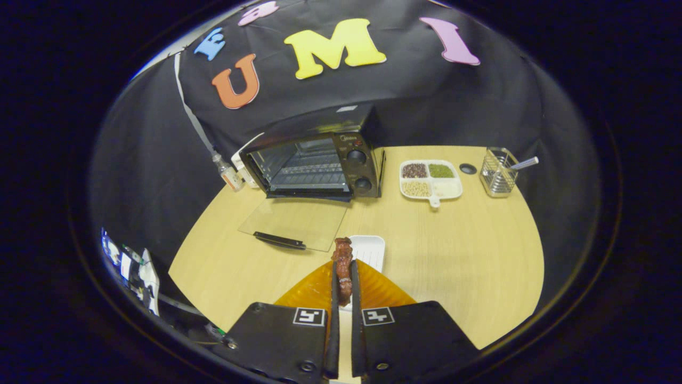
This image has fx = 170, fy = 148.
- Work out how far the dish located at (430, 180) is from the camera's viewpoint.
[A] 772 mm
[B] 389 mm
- B
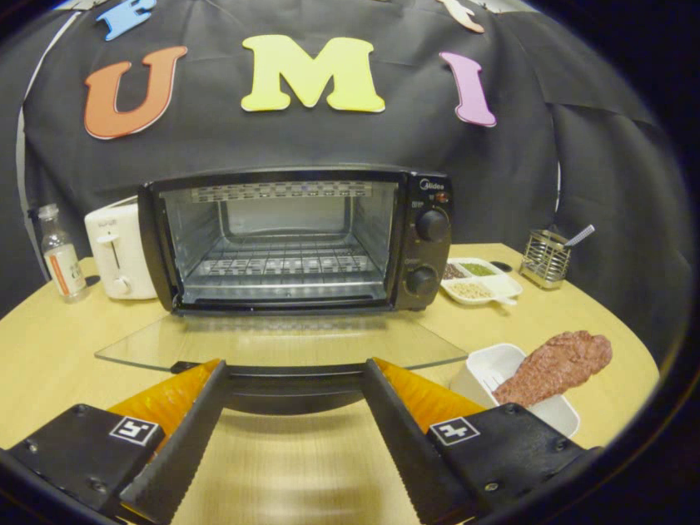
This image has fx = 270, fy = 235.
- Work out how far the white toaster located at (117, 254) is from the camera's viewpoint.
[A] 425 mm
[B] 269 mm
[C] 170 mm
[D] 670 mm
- B
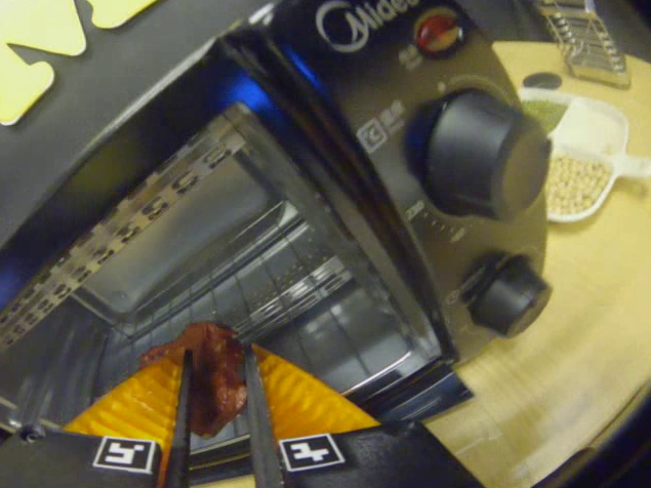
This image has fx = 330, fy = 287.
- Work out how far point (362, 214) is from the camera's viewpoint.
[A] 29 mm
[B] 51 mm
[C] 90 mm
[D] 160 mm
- C
